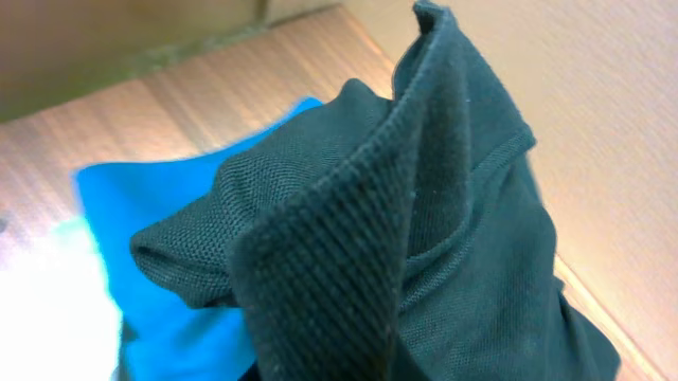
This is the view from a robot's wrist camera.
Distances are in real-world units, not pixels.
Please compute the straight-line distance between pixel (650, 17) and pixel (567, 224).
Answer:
Just about 0.216 m.
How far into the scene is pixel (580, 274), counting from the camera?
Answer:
Roughly 0.406 m from the viewpoint.
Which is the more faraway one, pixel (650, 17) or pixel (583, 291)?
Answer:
Pixel (583, 291), I'd say.
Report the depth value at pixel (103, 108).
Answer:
Pixel (103, 108) sits about 0.322 m away.
